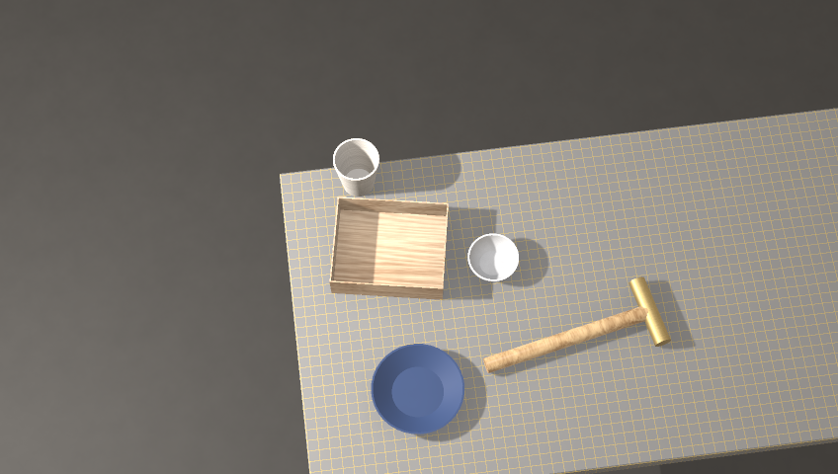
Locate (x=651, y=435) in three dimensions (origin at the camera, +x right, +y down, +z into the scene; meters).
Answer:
(0.357, 0.305, 2.206)

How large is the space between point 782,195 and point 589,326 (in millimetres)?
404

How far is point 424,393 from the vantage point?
7.314 feet

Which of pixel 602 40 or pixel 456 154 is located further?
pixel 602 40

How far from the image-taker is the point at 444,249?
7.611 feet

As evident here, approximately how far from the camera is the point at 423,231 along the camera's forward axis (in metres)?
2.33

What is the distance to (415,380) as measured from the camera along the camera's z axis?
2.24 metres

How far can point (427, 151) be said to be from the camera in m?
3.07

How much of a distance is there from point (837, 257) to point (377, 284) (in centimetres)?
74.4

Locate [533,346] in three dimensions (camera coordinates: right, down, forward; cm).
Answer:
(17.7, 17.0, 223.5)

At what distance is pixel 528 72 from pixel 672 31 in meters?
0.34

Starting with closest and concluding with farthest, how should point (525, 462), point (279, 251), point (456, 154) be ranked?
point (525, 462)
point (456, 154)
point (279, 251)

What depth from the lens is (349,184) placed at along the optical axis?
2.30 meters

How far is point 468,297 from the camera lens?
2292mm

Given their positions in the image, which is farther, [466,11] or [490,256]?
[466,11]

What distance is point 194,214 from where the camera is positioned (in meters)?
3.01

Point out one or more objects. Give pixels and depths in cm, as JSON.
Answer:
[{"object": "hammer", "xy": [590, 331], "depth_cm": 224.3}, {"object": "cup", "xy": [357, 166], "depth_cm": 236.7}]

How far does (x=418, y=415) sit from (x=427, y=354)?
0.317ft
